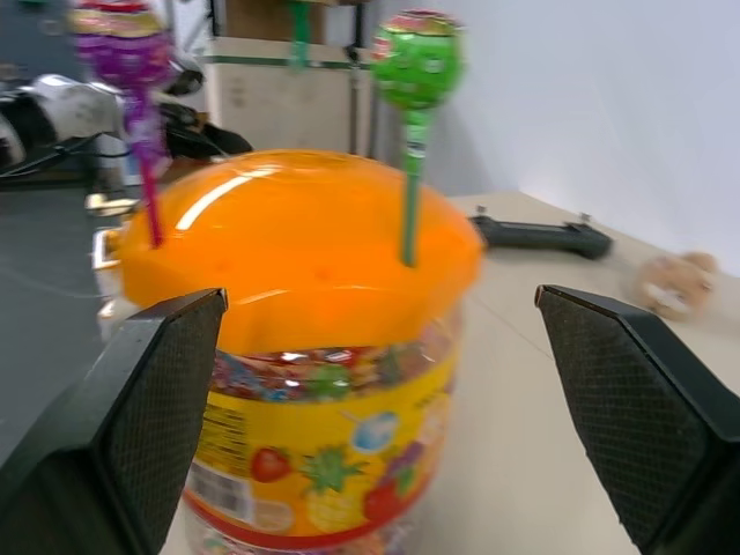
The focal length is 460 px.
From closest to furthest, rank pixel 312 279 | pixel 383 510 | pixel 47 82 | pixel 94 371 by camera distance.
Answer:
1. pixel 94 371
2. pixel 312 279
3. pixel 383 510
4. pixel 47 82

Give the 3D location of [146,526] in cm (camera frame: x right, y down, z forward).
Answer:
(-3.1, 3.6, 6.3)

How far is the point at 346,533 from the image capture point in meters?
0.185

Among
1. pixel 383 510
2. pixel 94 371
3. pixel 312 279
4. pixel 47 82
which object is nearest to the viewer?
pixel 94 371

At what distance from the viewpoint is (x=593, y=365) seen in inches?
3.19

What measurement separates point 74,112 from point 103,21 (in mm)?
418

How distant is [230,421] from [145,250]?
0.211ft

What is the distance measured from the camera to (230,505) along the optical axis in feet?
0.577

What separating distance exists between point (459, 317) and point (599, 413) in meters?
0.123

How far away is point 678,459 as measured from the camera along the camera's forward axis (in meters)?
0.060

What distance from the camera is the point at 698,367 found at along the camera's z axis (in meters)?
0.065

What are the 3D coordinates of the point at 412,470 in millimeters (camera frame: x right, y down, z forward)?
(20, 83, 190)

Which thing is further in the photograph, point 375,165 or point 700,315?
point 700,315

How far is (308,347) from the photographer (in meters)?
0.143

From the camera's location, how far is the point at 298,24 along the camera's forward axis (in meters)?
1.049

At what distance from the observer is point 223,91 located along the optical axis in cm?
109.9

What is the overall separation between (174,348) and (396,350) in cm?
9.4

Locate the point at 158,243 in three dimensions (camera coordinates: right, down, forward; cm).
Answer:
(-6.7, -0.9, 14.9)

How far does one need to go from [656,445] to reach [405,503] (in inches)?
6.13

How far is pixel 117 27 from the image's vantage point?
0.389 ft

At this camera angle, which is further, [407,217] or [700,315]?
[700,315]

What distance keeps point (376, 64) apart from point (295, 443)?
12.6cm

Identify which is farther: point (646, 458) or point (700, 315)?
point (700, 315)
